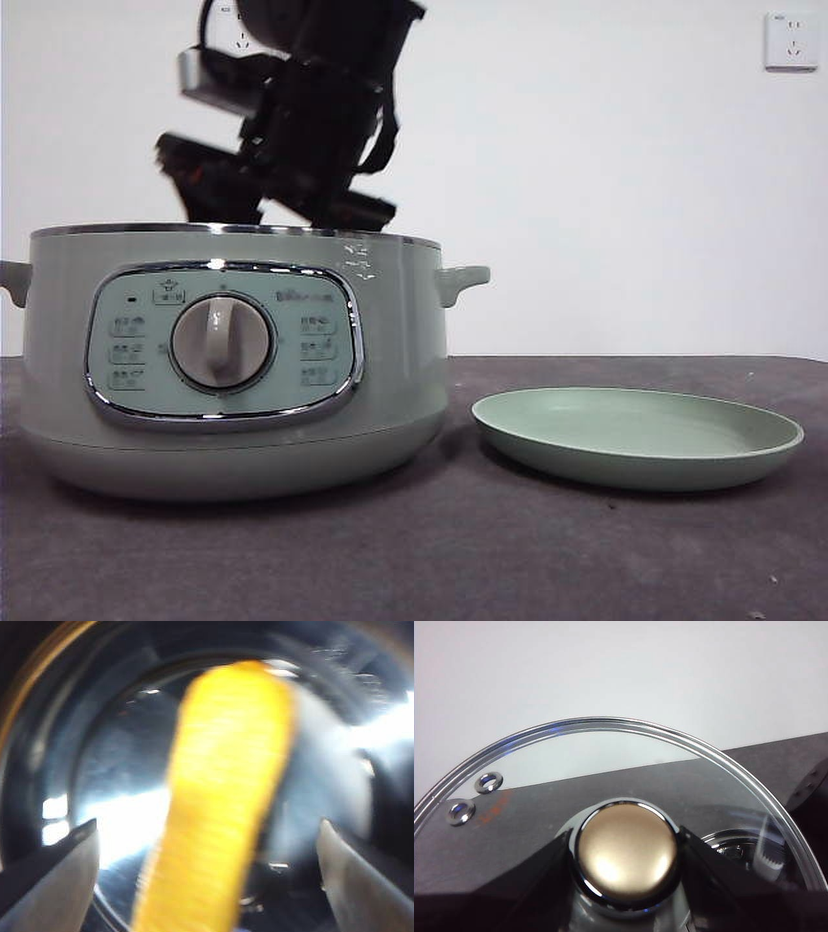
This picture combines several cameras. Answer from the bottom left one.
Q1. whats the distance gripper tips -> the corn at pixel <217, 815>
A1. Close to 0.005 m.

